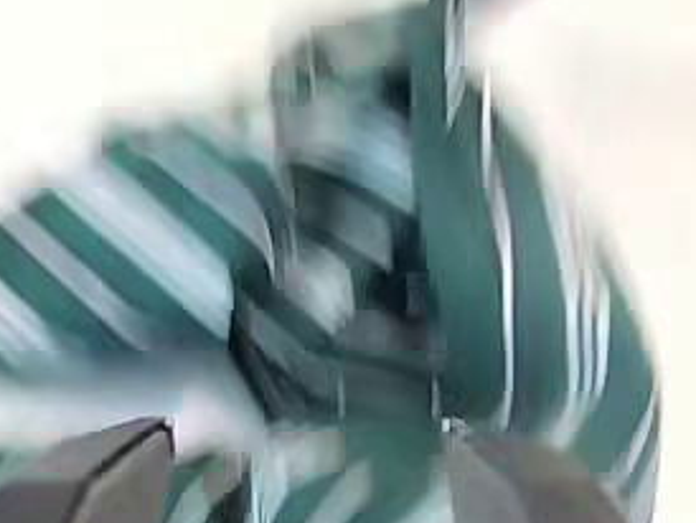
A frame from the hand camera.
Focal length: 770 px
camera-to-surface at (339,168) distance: 8.1 inches
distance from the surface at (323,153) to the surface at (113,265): 2.5 inches
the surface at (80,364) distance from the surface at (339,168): 3.4 inches
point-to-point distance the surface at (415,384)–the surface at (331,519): 1.7 inches
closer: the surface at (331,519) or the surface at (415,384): the surface at (331,519)
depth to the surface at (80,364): 7.7 inches
